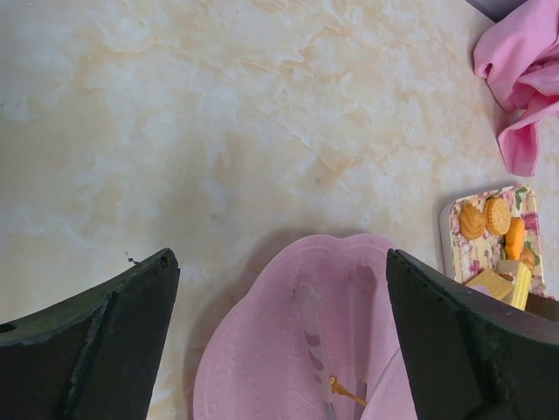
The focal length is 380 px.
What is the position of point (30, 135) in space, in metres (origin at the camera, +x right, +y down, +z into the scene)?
(-0.141, -0.042, 0.211)

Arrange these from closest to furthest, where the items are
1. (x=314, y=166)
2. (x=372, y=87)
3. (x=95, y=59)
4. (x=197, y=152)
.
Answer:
(x=95, y=59) < (x=197, y=152) < (x=314, y=166) < (x=372, y=87)

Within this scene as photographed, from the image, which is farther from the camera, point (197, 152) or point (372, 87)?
point (372, 87)

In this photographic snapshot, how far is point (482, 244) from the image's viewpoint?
456mm

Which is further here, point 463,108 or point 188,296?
point 463,108

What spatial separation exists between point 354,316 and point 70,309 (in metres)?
0.28

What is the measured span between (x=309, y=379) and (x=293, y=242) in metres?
0.11

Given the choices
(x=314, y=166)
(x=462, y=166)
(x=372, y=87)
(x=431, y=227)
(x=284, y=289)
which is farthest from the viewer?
(x=462, y=166)

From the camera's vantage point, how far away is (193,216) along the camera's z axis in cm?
26.2

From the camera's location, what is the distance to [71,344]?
74 mm

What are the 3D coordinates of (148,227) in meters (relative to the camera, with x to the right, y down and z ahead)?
(-0.085, 0.011, 0.245)

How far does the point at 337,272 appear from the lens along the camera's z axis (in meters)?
0.32

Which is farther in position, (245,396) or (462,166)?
(462,166)

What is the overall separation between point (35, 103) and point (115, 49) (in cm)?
6.0

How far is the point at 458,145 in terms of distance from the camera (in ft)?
1.46

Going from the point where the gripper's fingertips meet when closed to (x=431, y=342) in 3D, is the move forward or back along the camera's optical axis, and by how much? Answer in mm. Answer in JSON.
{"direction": "back", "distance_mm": 45}

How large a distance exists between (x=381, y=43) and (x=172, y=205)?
0.27 m

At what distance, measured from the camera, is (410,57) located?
1.321 ft

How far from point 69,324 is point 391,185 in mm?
340

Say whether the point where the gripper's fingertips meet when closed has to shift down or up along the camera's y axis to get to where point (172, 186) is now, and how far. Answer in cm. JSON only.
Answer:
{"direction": "up", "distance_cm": 3.5}

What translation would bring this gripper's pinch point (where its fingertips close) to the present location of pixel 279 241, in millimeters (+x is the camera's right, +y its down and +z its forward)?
(0, 6, 151)

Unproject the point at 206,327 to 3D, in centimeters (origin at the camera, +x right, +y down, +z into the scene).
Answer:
(-5.1, 8.2, 26.3)

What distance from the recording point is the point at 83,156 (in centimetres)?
22.6

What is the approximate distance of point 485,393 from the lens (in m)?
0.08

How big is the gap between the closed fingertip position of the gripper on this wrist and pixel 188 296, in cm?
13.1

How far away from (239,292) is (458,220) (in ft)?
0.93

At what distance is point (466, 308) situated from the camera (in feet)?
0.29
